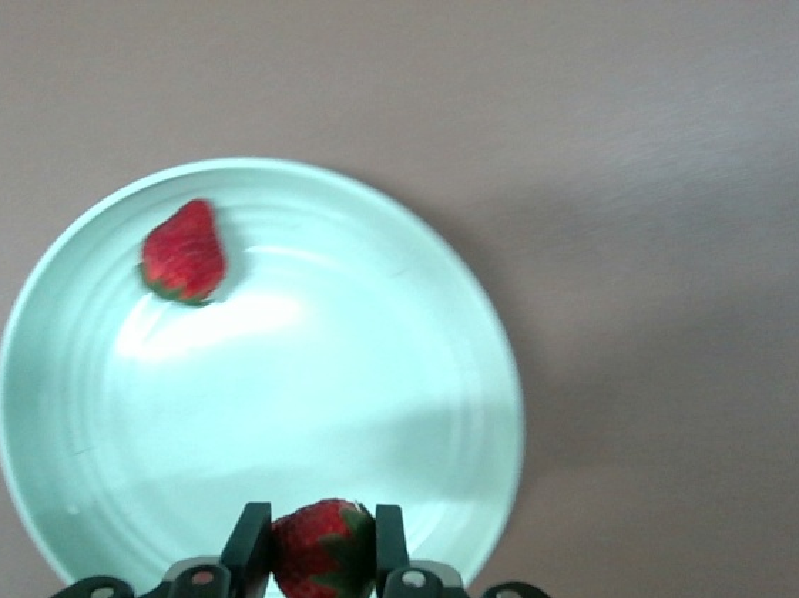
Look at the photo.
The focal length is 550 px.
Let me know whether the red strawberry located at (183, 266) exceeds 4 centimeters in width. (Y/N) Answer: N
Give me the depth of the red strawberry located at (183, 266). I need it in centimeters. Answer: 19.5
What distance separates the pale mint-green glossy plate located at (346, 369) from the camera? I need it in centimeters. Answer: 22.0
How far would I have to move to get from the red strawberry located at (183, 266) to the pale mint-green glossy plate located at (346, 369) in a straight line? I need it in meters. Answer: 0.073
